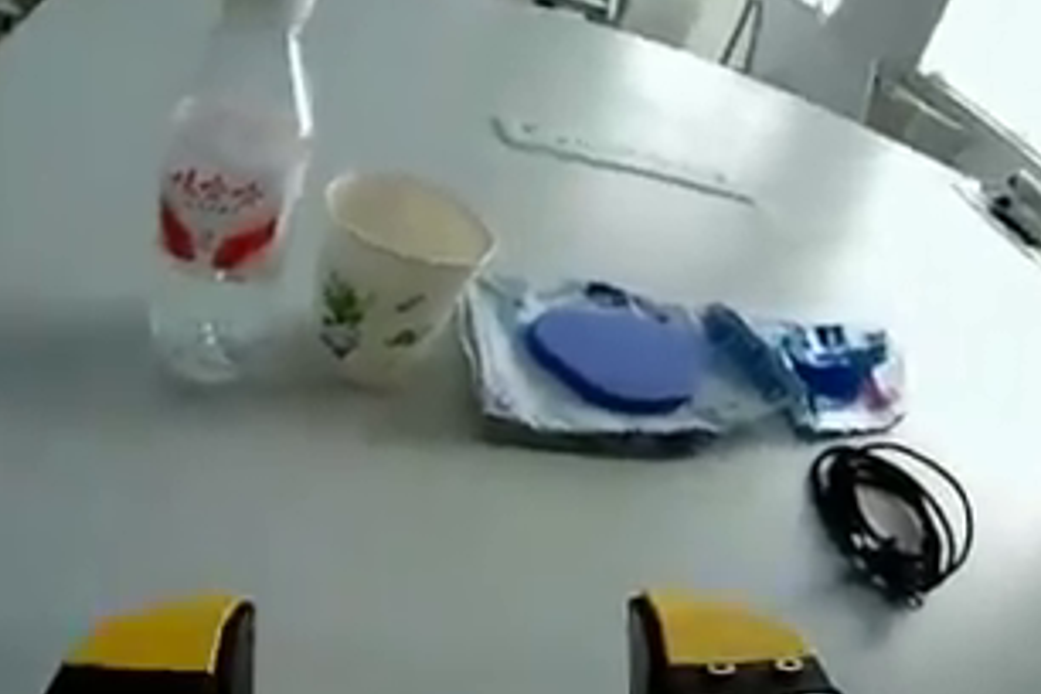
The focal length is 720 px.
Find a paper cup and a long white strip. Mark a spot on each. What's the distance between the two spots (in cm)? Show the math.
Paper cup: pixel (389, 273), depth ≈ 27.9 cm
Long white strip: pixel (620, 154), depth ≈ 66.9 cm
Difference in the image plane ≈ 22.8 cm
Depth difference = 66.9 − 27.9 = 39.0 cm
Distance = √(difference in the image plane² + depth difference²) = √(22.8² + 39.0²) = 45.2 cm
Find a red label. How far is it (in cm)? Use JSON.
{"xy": [226, 212], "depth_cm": 24.3}
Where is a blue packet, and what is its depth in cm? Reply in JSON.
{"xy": [804, 365], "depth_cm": 41.6}
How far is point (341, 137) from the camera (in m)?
0.518
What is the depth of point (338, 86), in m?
0.593
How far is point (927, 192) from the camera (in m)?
1.145
